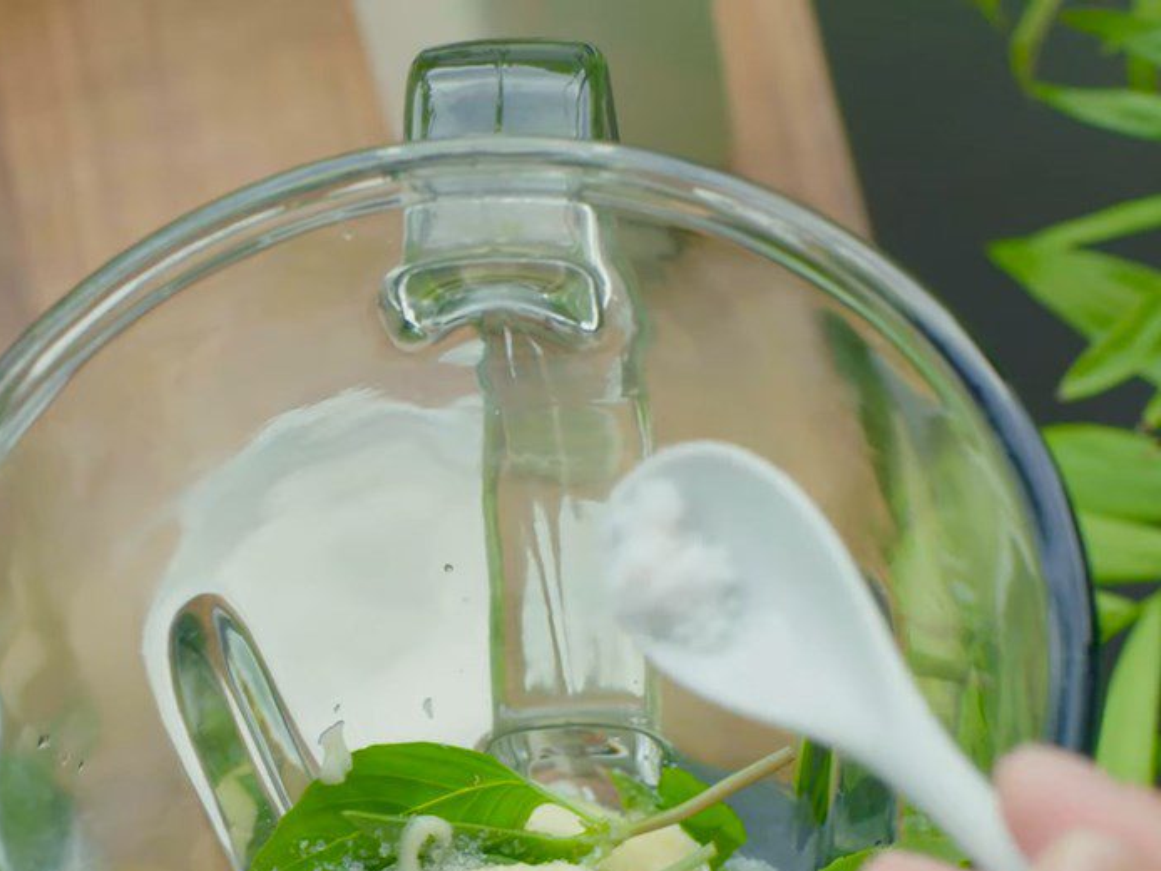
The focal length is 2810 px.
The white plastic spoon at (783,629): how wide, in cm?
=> 2.5 cm
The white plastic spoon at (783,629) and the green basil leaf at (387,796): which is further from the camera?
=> The green basil leaf
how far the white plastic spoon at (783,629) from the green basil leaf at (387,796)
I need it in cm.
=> 8.2 cm
